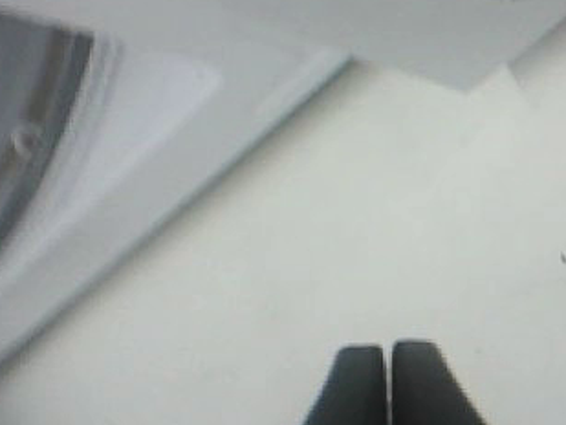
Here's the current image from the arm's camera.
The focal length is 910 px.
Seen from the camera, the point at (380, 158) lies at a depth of 9.8 inches.
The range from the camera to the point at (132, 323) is 12.2 inches.
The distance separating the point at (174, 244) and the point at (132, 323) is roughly 1.2 inches.
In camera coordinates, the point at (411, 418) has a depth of 3.8 inches.
